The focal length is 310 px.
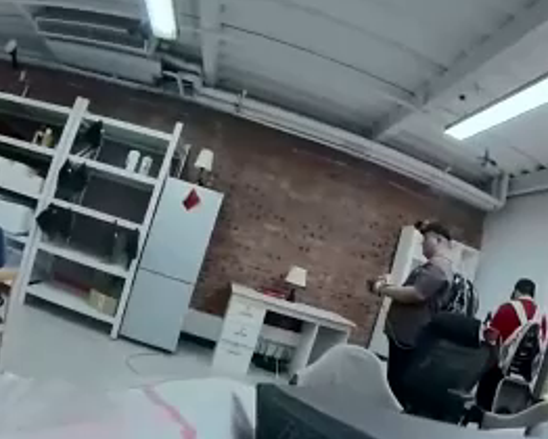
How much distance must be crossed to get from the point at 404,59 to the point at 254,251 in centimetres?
224.7

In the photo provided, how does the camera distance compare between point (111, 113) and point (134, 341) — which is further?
point (111, 113)

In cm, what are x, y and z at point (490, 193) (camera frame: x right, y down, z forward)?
(271.2, -34.9, 362.2)

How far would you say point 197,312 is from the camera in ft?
10.012

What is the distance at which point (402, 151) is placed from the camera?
3.683 meters

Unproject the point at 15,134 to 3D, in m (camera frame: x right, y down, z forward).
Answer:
(-2.608, -0.919, 2.560)

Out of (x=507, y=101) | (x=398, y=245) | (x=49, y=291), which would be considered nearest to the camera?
(x=507, y=101)

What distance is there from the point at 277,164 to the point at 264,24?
1.455 meters

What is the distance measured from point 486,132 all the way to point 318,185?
1.801 m

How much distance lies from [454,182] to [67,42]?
14.379ft

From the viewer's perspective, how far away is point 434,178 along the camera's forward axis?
11.354 ft

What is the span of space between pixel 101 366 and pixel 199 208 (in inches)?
57.78

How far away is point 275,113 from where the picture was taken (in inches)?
121.85

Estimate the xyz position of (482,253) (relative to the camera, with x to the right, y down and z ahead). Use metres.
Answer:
(2.681, 0.411, 3.726)

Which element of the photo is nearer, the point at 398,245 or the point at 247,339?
the point at 247,339

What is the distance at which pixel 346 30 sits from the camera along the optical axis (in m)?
2.190

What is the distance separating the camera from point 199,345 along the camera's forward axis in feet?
9.828

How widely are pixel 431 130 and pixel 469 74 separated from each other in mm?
1205

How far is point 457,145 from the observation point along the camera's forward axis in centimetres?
326.1

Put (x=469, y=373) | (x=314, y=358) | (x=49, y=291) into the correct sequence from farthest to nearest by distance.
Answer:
(x=314, y=358), (x=49, y=291), (x=469, y=373)

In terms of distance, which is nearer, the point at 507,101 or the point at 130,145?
the point at 507,101

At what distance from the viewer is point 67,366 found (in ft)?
5.255

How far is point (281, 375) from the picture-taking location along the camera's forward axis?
2.863 meters
